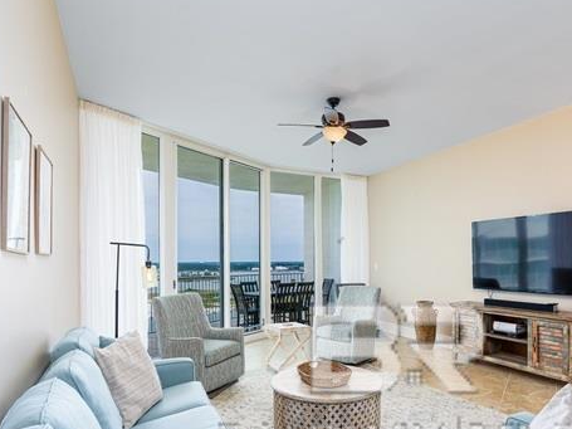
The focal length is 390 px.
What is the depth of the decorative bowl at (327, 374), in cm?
247.7
